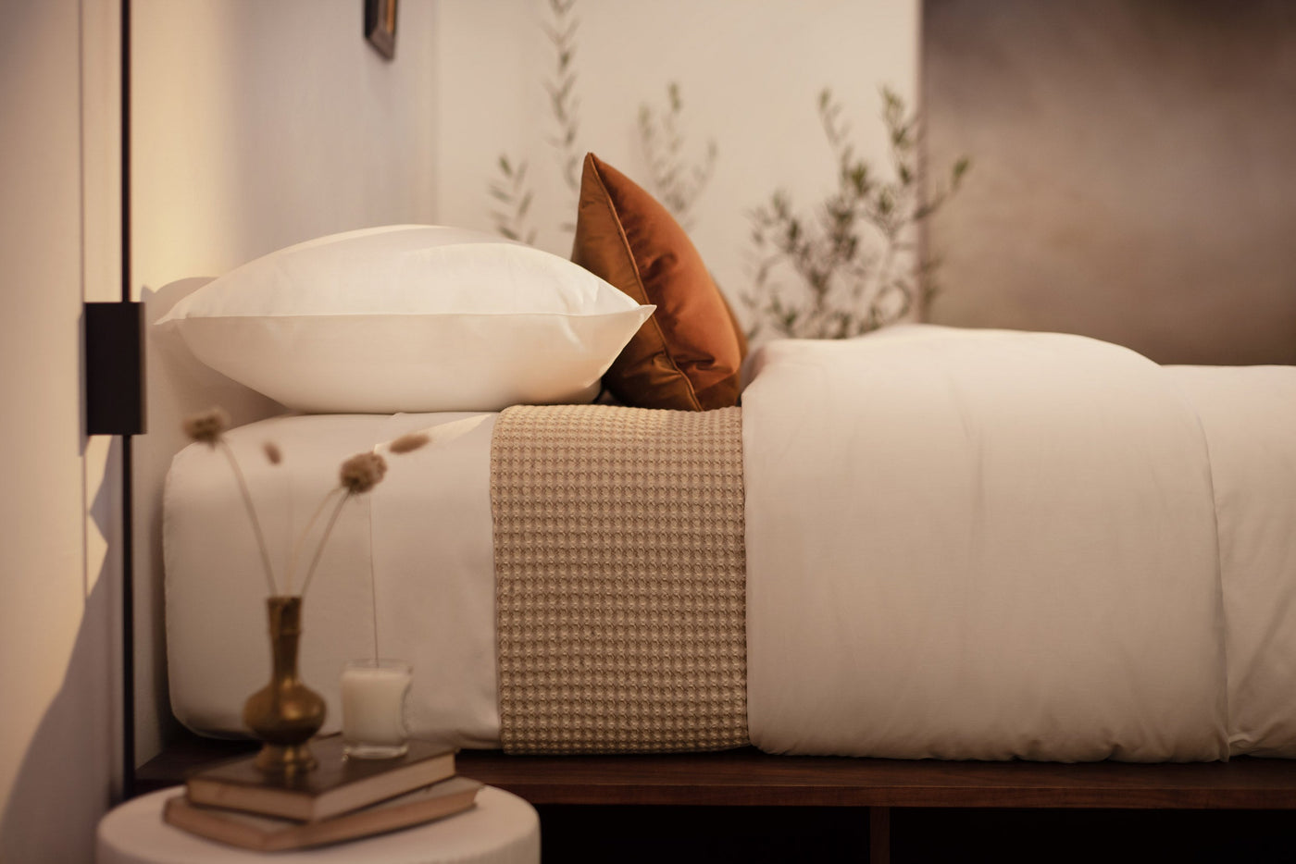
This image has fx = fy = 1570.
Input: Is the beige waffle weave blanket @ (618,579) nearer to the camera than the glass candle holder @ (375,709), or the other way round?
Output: The glass candle holder
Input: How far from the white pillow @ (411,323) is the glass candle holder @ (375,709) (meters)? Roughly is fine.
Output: 0.4 metres
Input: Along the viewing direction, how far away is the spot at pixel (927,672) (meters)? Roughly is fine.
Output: 1.4 metres
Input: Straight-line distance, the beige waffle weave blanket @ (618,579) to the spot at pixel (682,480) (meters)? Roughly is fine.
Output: 0.1 metres
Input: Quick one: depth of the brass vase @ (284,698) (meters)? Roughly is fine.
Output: 1.1 metres
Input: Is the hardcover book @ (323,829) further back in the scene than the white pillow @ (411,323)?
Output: Nope
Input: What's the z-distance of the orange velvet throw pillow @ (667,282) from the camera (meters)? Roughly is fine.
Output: 1.7 metres
